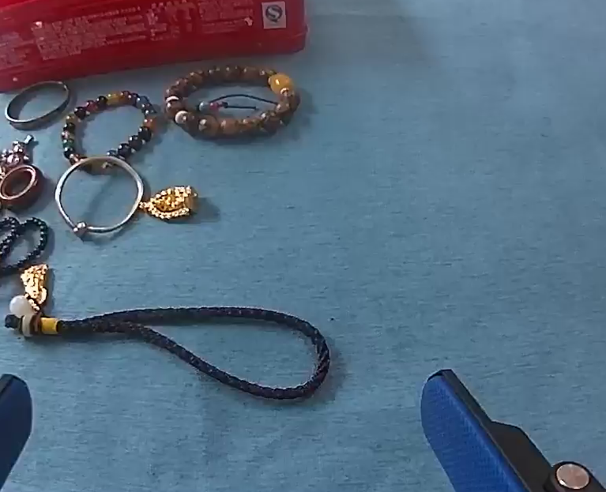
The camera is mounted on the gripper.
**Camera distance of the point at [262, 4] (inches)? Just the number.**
11.1

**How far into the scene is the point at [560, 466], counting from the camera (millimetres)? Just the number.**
74

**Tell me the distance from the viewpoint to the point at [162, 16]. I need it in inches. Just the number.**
11.0

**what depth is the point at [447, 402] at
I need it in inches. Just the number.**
4.0

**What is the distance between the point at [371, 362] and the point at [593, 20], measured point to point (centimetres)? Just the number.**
41.6

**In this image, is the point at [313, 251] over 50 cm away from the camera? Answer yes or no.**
no

